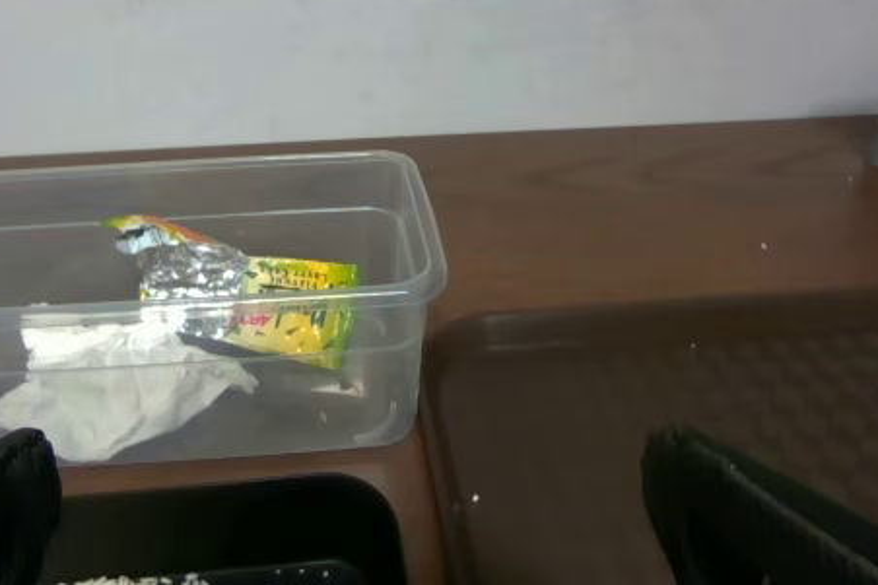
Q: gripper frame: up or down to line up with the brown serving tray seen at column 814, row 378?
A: down
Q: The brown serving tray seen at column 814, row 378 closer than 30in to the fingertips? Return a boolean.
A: true
